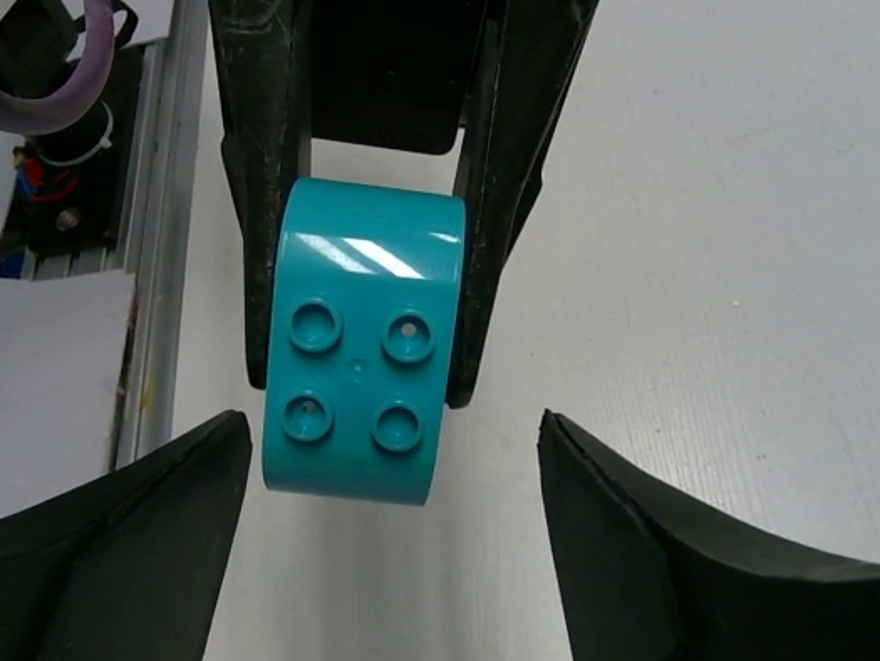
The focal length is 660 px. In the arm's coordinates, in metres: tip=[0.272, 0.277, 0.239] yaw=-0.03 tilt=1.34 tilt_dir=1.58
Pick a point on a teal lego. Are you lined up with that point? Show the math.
Teal lego: pixel (371, 257)
Where the gripper would land, going straight down: (393, 428)
Gap right in the image: about 0.006 m, after correcting for the viewing angle (in raw pixels, the point is left of the landing spot)
Gap up in the image: about 0.014 m
Image right, in the arm's axes = (cos(yaw), sin(yaw)) = (cos(-0.03), sin(-0.03)) = (1.000, -0.030)
Image up, in the arm's axes = (-sin(yaw), cos(yaw)) = (0.030, 1.000)
Move = gap right * image right + gap up * image up = 0.006 * (1.000, -0.030) + 0.014 * (0.030, 1.000) = (0.006, 0.014) m
New position = tip + move = (0.272, 0.277) + (0.006, 0.014) = (0.278, 0.291) m
Distance to move = sqrt(0.006^2 + 0.014^2) = 0.015 m
Lined up (within 0.02 m)? 0.015 < 0.02, so yes
